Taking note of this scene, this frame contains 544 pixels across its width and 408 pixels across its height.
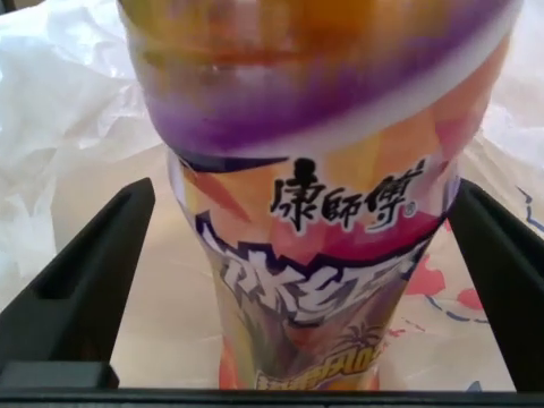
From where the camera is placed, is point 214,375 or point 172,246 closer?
point 214,375

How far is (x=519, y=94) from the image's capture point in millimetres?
161

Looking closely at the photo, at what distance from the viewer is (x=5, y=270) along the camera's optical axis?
0.377 feet

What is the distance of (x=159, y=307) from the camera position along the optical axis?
0.193 m

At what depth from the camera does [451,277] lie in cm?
22.2

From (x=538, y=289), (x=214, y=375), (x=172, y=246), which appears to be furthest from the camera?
(x=172, y=246)

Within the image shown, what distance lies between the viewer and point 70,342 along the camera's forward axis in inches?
2.80

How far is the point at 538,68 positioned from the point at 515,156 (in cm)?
4.9

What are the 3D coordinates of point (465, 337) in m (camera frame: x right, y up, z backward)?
(0.101, -0.070, -0.193)

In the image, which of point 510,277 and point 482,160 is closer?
point 510,277

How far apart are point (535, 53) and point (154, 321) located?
0.676ft

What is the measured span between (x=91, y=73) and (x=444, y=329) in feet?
0.678

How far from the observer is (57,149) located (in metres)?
0.144

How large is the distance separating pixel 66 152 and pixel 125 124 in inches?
1.05

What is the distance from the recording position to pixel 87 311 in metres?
0.078

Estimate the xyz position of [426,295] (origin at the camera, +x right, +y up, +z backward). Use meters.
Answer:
(0.090, -0.053, -0.214)

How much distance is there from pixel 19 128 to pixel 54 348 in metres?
0.093

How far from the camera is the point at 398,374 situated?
0.182 metres

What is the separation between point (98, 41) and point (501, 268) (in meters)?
0.147

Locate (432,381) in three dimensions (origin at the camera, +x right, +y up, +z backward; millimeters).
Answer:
(78, -86, -178)

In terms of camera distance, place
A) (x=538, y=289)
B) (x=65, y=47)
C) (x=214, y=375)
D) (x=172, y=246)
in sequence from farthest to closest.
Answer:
(x=172, y=246), (x=214, y=375), (x=65, y=47), (x=538, y=289)

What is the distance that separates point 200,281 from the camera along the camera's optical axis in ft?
0.701

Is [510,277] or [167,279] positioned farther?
[167,279]
